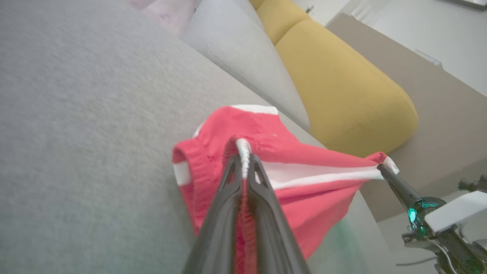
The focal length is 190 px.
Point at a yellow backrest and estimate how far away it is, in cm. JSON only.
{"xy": [359, 107], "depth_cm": 71.6}
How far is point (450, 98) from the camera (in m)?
0.74
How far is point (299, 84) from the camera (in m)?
1.05
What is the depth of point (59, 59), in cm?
14.6
